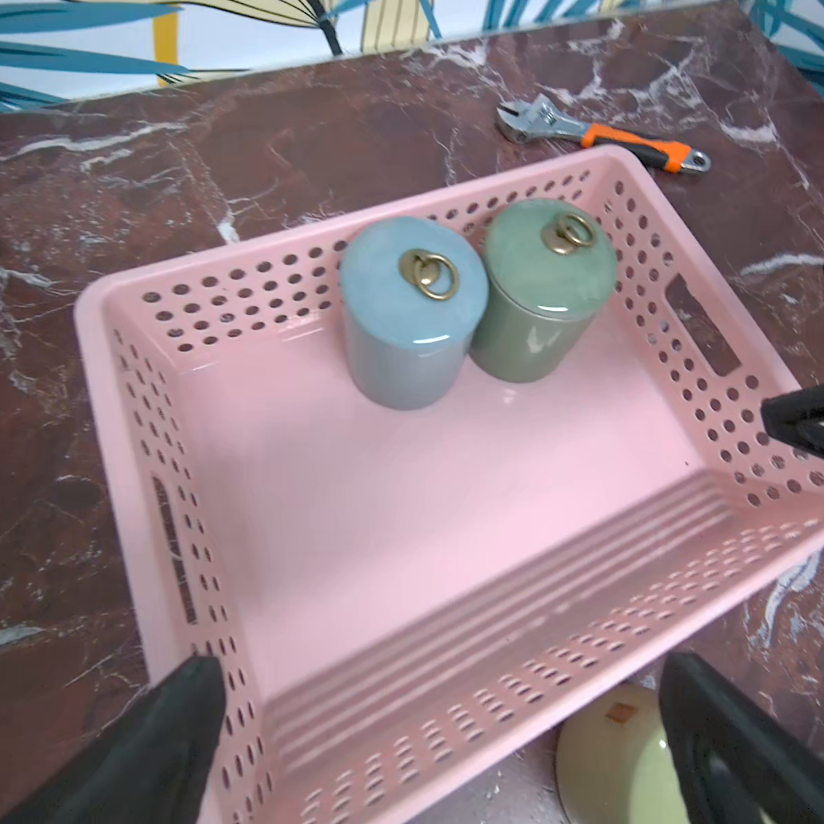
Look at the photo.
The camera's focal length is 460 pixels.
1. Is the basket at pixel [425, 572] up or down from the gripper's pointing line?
To aim directly at the basket at pixel [425, 572], the end effector must shift, in its own frame, down.
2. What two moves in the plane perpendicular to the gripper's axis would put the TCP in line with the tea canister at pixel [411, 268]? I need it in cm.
You'd move 1.5 cm to the left and 4.2 cm up.
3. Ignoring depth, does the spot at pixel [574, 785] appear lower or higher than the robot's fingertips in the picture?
The spot at pixel [574, 785] is lower in the picture.
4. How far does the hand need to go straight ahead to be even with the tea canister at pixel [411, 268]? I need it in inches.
Approx. 7.1 in.
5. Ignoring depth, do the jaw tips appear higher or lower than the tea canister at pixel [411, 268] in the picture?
In the picture, the jaw tips appear lower than the tea canister at pixel [411, 268].
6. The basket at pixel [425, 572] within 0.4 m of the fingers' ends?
yes
